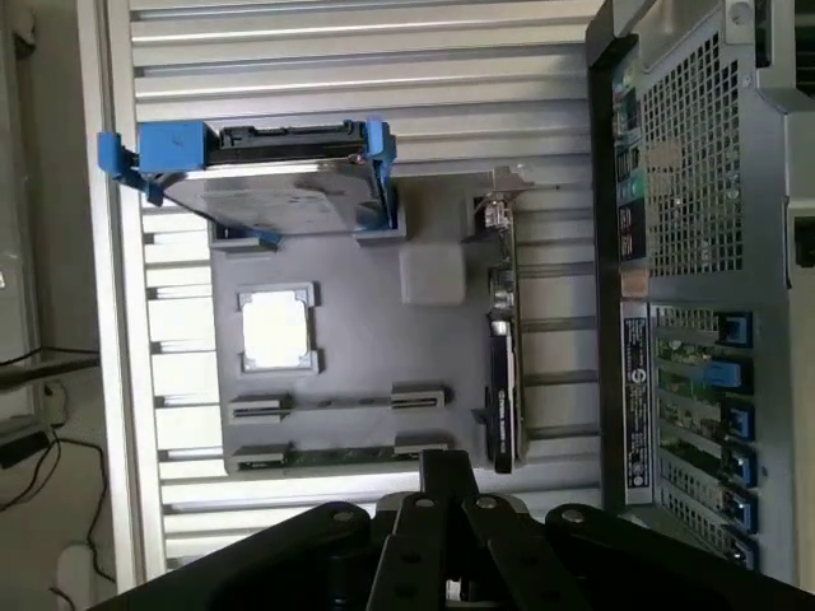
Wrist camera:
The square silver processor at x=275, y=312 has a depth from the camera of 34 centimetres.
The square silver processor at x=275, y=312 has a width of 5 centimetres.
